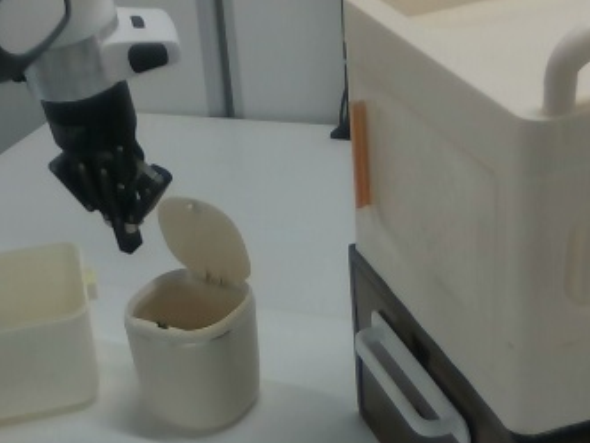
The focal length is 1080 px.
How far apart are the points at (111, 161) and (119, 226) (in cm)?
7.7
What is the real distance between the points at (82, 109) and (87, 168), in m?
0.080
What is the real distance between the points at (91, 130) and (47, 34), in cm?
12.5
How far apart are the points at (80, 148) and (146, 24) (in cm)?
11.5
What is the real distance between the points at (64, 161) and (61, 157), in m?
0.005
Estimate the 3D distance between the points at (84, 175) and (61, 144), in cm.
4.7
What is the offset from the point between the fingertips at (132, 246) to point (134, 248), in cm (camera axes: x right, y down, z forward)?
0.2, 0.3, -1.3
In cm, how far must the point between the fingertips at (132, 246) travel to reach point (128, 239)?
1.8
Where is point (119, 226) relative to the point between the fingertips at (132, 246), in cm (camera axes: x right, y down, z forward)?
-1.0, -1.5, -3.0
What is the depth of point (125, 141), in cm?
91.7
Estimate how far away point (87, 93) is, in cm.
86.8
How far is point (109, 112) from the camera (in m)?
0.893
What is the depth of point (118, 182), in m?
0.952
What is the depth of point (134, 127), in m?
0.923
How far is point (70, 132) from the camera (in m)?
0.902
